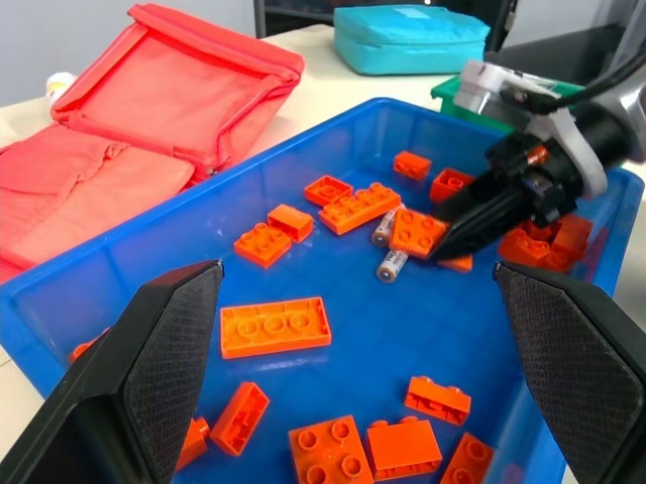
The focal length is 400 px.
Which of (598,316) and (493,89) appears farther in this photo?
(493,89)

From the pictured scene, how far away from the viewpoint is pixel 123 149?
34.3cm

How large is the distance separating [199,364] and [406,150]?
0.34 meters

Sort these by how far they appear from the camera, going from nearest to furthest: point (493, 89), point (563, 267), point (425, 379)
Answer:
1. point (425, 379)
2. point (493, 89)
3. point (563, 267)

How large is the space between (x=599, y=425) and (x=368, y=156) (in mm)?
350

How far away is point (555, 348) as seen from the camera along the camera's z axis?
7.5 centimetres

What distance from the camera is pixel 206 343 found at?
0.09 m

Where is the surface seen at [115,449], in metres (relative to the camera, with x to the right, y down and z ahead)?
(-0.030, 0.030, 0.058)

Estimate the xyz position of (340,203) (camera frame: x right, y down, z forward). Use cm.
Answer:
(1.6, -3.4, 31.6)

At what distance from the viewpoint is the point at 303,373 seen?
8.58 inches

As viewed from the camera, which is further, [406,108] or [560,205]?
[406,108]

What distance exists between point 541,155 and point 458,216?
6.9 cm

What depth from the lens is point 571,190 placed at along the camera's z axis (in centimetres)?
23.6

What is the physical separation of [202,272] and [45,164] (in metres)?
0.32

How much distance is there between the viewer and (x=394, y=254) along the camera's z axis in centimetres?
27.5

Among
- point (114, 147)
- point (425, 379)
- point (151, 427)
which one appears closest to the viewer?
point (151, 427)

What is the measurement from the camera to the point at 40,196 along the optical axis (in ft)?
1.00

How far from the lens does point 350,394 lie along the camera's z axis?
210mm

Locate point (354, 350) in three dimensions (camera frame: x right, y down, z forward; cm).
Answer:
(2.0, 6.1, 23.0)

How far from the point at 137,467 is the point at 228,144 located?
30.4 cm

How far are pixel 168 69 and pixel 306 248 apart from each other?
0.27 meters

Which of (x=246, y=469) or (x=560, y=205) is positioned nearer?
(x=246, y=469)

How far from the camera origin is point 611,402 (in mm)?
60
